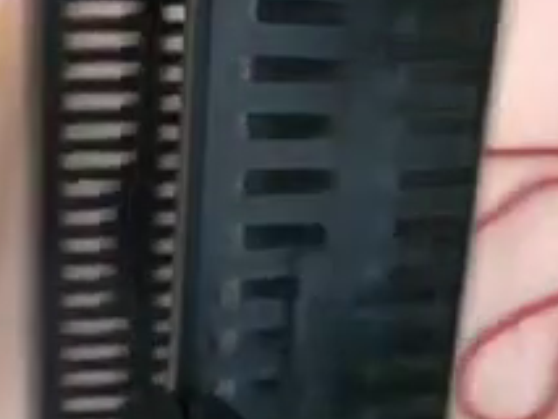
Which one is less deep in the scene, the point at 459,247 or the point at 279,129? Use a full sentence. Of the point at 459,247 and the point at 279,129, the camera is closer to the point at 279,129.
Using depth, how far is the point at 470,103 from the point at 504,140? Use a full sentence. Measured in 3D, the distance from the point at 470,103 to the point at 504,140 is 124 mm.
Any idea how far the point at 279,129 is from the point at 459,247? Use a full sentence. Measured point to point, the point at 279,129 and the point at 459,247 are 40 mm apart.
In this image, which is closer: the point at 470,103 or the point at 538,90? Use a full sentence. Between the point at 470,103 and the point at 538,90, the one closer to the camera is the point at 470,103.
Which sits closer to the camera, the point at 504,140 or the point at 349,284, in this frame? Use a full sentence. Between the point at 504,140 and the point at 349,284, the one more in the foreground is the point at 349,284.
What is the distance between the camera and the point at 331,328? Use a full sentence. The camera sees the point at 331,328 at a depth of 128 mm.
